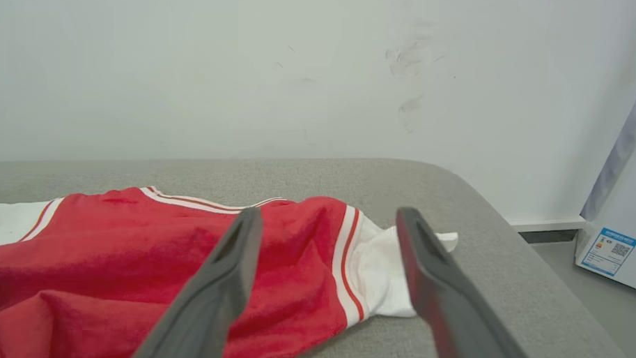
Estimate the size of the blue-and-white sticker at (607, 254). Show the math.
Physical size ≈ 10.1 cm
Edges: (597, 270), (621, 234)
Apparent size = √((621 - 597)² + (270 - 234)²) = 43 px
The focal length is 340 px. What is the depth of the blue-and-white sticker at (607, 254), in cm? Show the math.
Distance = focal length · physical size / apparent size = 340 · 10.1 / 43 = 79.9 cm
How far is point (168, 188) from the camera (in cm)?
37.7
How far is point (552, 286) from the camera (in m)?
0.305
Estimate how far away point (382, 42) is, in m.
0.606
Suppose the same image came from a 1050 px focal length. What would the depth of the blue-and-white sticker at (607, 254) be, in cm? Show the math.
Distance = focal length · physical size / apparent size = 1050 · 10.1 / 43 = 246.6 cm
